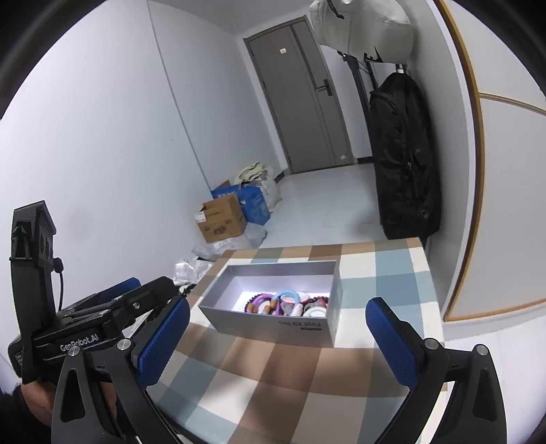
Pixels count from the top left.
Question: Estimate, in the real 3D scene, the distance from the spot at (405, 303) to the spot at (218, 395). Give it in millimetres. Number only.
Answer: 271

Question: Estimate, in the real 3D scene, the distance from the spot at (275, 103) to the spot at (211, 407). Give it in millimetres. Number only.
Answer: 2777

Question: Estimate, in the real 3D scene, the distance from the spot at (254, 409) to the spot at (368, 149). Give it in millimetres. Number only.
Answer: 2613

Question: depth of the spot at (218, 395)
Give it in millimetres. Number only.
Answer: 201

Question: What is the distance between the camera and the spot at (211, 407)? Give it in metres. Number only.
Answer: 0.185

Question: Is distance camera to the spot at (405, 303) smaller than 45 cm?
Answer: Yes.

